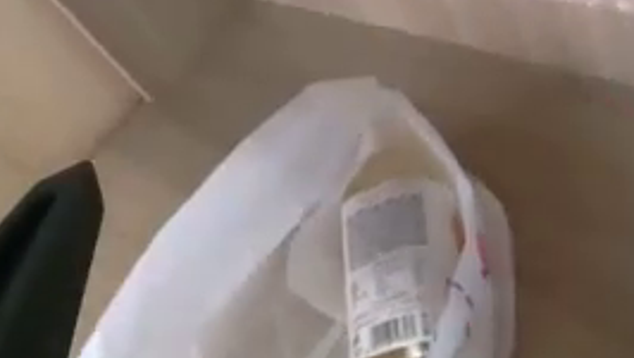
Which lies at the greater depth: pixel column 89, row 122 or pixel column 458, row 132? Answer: pixel column 89, row 122
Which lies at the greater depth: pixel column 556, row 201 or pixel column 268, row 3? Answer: pixel column 268, row 3
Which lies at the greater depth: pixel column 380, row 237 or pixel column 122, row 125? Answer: pixel column 122, row 125
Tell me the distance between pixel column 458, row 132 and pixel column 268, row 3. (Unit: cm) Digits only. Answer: 30.3
